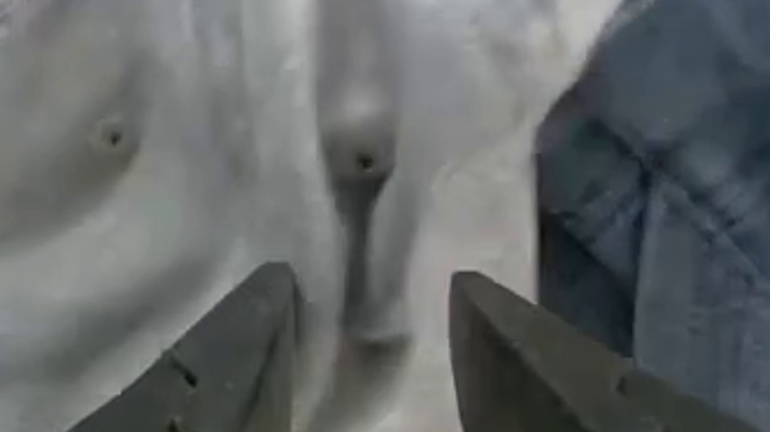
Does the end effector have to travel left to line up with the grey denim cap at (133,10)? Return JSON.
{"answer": true}

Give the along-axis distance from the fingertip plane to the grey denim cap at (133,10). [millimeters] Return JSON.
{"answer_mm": 29}

